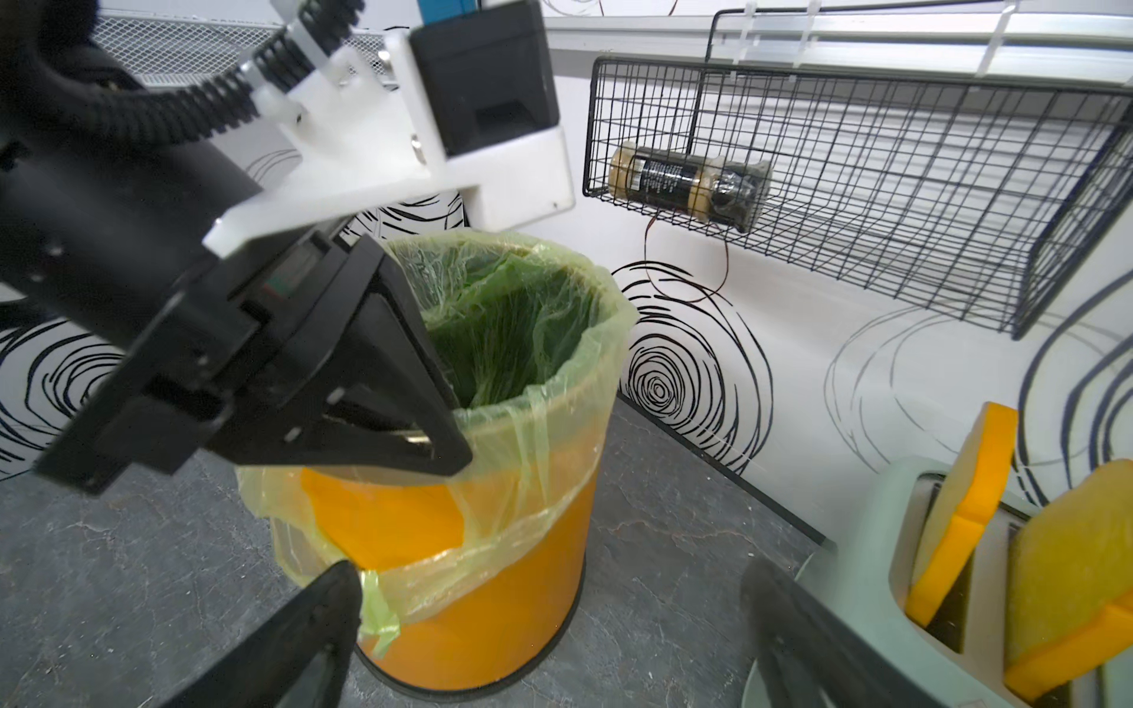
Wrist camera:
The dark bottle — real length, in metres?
about 0.110 meters

